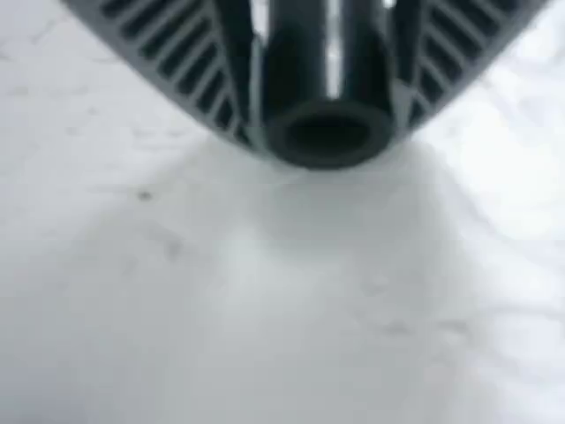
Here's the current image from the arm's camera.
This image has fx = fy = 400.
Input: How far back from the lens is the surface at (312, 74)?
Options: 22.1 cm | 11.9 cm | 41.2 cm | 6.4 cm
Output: 11.9 cm
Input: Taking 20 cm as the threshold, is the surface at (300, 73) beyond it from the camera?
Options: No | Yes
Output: No
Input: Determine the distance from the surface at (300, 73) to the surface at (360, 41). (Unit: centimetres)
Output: 2.1 cm
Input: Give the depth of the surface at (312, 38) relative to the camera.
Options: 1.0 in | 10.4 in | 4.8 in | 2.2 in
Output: 4.8 in
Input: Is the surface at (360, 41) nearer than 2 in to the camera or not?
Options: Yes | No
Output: No
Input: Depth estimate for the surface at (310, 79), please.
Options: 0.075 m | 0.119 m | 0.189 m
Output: 0.119 m
